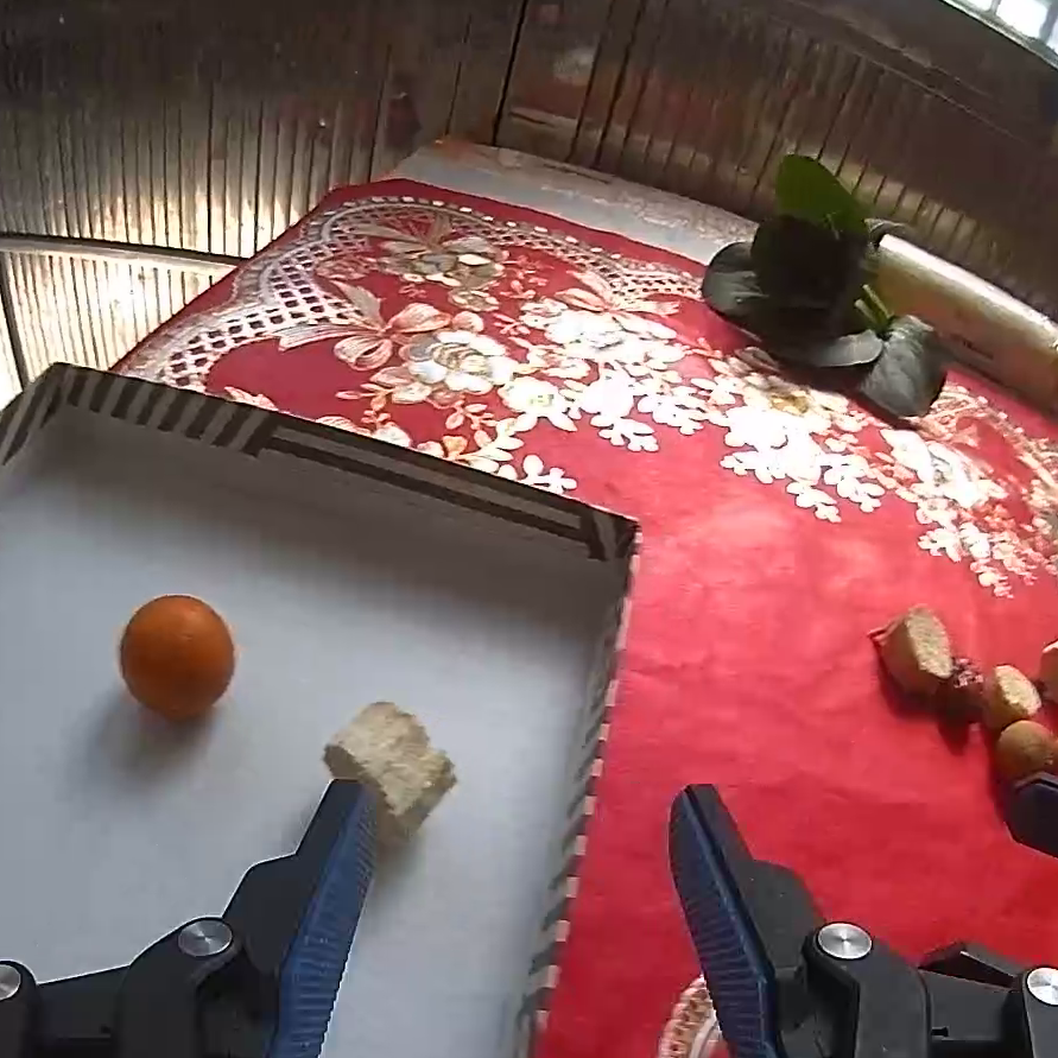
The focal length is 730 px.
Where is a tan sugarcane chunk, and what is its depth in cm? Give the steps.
Pixel: (393, 765)
Endpoints: (353, 719), (428, 816)
Span in pixels = sqrt((428 - 353)^2 + (816 - 719)^2) = 123 px
True span: about 2.9 cm
Distance from the camera = focal length * true span / span in pixels = 730 * 2.9 / 123 = 17.2 cm
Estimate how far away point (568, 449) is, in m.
0.299
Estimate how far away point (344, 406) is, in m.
0.292
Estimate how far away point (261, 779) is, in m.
0.186
